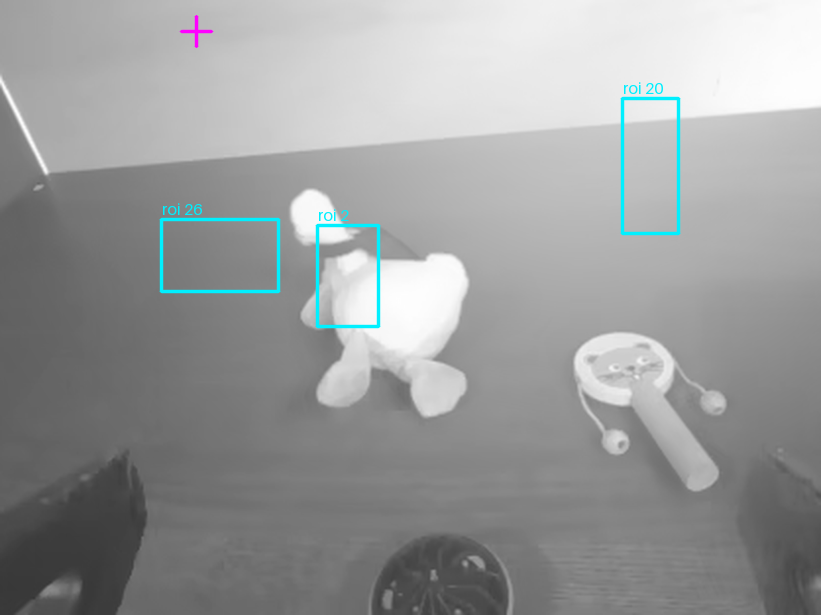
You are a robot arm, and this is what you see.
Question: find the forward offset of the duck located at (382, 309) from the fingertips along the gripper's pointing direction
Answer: Along where the gripper points, the separation between its tips and the duck located at (382, 309) is 0.218 m.

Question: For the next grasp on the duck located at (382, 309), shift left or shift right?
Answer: The duck located at (382, 309) is positioned to the gripper's left.

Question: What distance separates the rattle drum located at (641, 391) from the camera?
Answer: The picture puts the rattle drum located at (641, 391) at a depth of 0.310 m.

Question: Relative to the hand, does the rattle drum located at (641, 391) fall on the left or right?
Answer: To line up with the rattle drum located at (641, 391), the gripper must shift right.

